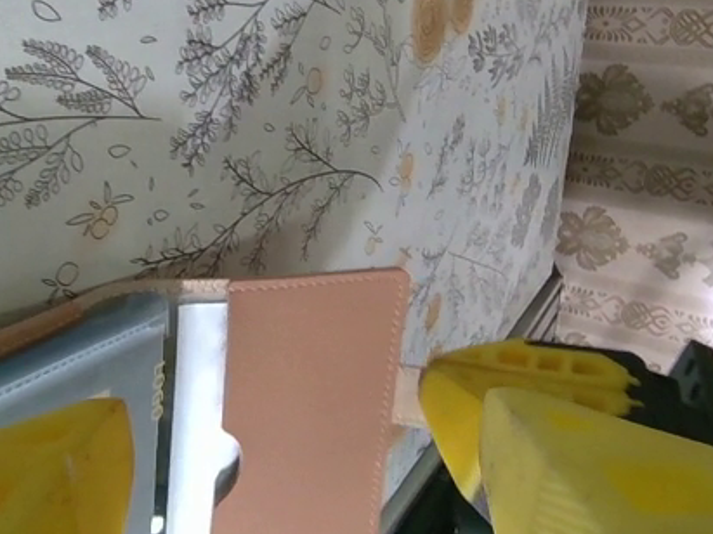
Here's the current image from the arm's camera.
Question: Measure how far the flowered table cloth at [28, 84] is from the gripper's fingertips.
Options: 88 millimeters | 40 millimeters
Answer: 88 millimeters

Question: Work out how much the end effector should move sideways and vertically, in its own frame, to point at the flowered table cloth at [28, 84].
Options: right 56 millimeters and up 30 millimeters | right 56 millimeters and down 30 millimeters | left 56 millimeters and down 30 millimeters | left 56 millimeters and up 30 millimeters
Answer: left 56 millimeters and up 30 millimeters

